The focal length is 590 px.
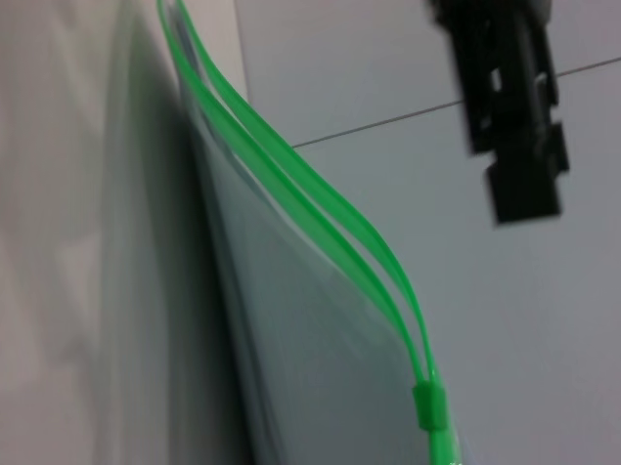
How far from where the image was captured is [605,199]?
0.476 metres

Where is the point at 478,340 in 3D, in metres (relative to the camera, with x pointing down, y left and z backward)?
(0.086, -0.134, -0.472)

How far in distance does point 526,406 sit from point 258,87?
1.223ft

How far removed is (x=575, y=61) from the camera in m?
0.510

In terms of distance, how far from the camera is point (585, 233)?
473 millimetres

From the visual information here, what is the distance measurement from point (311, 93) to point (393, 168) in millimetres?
114

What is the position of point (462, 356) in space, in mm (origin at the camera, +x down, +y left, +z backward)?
(99, -121, -473)

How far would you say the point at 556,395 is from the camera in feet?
1.473

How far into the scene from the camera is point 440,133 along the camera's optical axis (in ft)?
1.703

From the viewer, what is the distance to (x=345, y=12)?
1.880ft

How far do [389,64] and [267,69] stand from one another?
12.0 centimetres

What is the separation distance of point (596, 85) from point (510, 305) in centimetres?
20.1

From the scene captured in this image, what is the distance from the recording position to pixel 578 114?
49.8cm

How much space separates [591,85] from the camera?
50.1 cm
